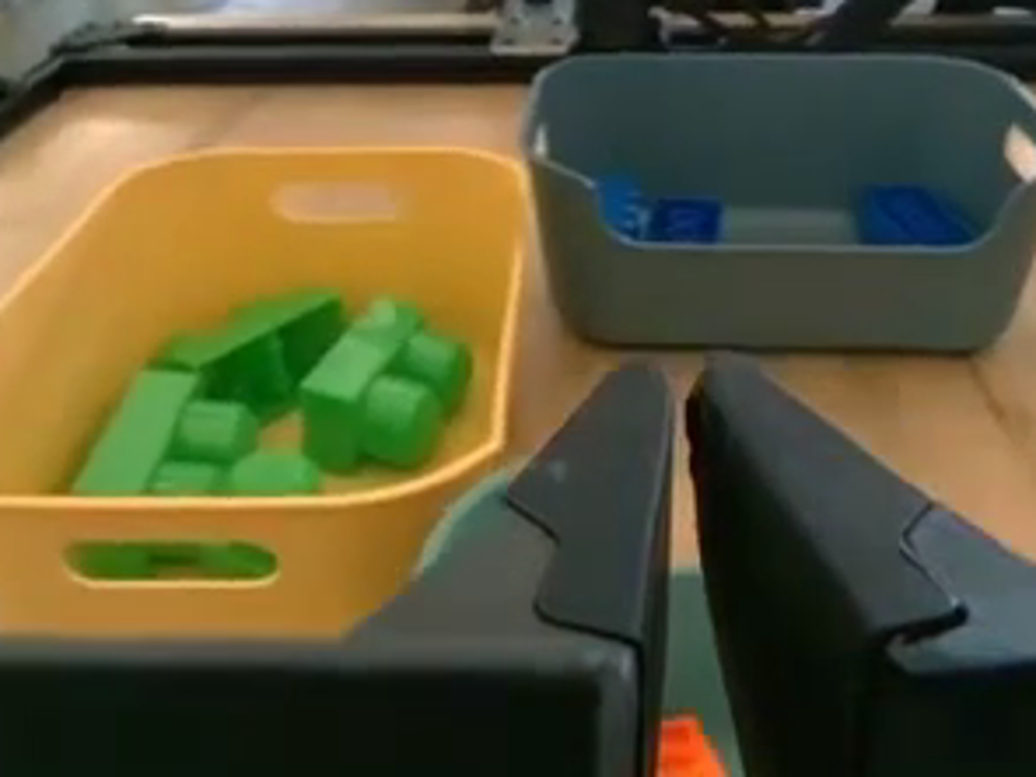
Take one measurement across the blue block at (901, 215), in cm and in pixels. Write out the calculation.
True size: about 4.5 cm
Edge pixels: (858, 213), (963, 218)
Size in pixels = sqrt((963 - 858)^2 + (218 - 213)^2) = 105 px
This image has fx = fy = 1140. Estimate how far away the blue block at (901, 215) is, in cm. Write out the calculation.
Depth = focal length * true size / size in pixels = 1140 * 4.5 / 105 = 48.9 cm
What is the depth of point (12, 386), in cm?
31.2
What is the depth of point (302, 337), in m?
0.399
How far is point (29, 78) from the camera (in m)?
0.706
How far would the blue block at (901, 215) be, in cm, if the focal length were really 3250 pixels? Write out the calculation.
Depth = focal length * true size / size in pixels = 3250 * 4.5 / 105 = 139.3 cm
